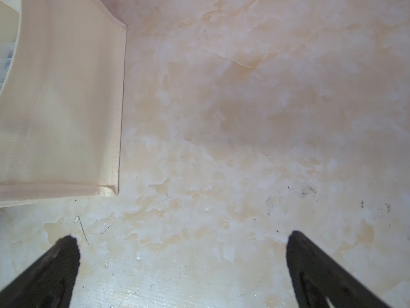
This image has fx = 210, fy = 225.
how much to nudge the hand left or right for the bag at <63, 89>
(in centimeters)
Looks like 12.0 centimeters left.
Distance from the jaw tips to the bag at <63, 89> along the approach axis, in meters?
That'd be 0.141 meters.
